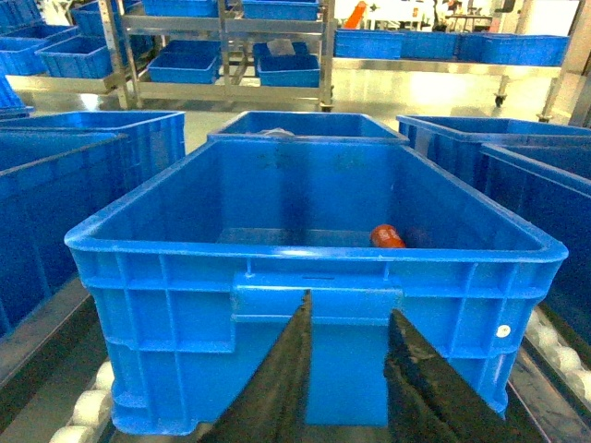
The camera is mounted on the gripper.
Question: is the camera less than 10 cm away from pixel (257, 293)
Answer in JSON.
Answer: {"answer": false}

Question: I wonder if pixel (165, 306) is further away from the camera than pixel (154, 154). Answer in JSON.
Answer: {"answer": false}

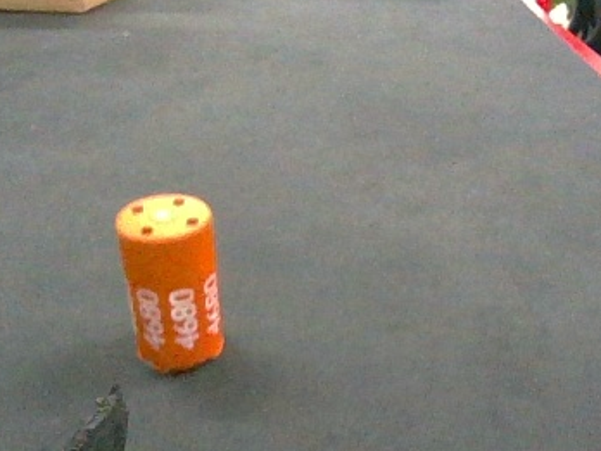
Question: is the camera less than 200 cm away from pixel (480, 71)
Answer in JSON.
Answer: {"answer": true}

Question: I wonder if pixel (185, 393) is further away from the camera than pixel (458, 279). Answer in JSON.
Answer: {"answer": false}

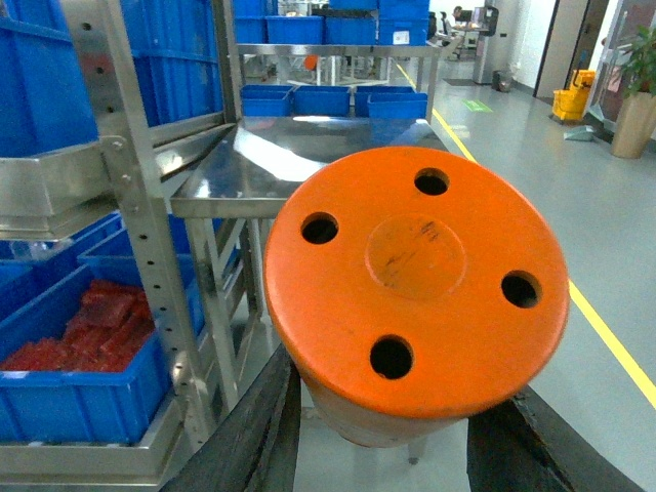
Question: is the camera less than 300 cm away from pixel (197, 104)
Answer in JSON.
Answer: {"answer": true}

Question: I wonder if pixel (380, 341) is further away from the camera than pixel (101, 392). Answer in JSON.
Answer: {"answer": false}

